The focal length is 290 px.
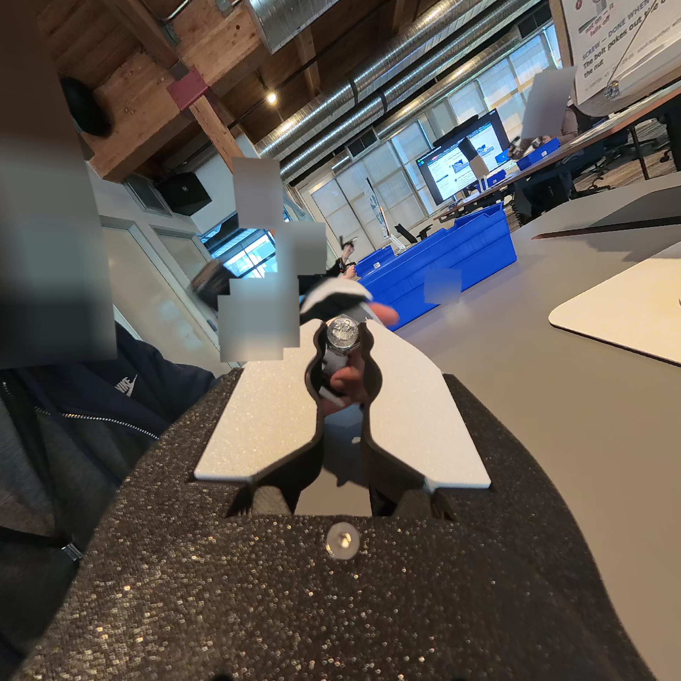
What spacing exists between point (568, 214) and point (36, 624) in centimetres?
89.3

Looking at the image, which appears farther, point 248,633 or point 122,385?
point 122,385

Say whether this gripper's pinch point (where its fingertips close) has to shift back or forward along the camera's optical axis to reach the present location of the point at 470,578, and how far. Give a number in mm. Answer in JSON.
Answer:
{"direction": "back", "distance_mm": 98}

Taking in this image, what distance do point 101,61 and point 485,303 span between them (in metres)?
3.795

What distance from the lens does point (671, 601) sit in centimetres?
9.7

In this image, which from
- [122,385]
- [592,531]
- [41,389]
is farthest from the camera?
[122,385]

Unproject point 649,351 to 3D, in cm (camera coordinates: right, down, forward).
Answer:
(19.9, 0.7, 18.4)

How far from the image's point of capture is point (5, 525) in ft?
0.744

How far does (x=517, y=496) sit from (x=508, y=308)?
1.151ft

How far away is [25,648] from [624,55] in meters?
0.619

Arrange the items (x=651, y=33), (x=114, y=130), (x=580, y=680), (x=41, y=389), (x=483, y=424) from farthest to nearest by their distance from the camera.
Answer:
(x=114, y=130)
(x=41, y=389)
(x=651, y=33)
(x=483, y=424)
(x=580, y=680)

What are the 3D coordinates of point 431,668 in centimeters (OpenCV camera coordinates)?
(1.2, 4.3, 3.8)

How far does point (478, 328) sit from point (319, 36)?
4.740 m

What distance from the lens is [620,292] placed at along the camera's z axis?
10.03 inches

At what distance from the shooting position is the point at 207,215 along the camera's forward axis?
13.539 feet

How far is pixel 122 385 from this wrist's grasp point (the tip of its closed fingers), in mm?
390

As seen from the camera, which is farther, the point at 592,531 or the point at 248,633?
the point at 592,531

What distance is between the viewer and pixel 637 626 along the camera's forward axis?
97 mm

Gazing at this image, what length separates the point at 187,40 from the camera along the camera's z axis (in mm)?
2481

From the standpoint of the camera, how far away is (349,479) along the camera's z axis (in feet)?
0.798

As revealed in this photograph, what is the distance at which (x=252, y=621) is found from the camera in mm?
41

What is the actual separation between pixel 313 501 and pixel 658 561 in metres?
0.205

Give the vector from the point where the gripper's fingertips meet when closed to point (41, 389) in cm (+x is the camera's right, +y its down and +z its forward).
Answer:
(-31.7, 6.0, 15.7)

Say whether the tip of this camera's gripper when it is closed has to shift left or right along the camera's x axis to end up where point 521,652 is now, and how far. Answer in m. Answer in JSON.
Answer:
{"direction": "right", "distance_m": 0.024}

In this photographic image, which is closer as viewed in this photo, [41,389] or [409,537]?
[409,537]

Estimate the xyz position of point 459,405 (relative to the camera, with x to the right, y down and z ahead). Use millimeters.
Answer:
(35, 19, 84)

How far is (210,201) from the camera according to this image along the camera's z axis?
159.93 inches
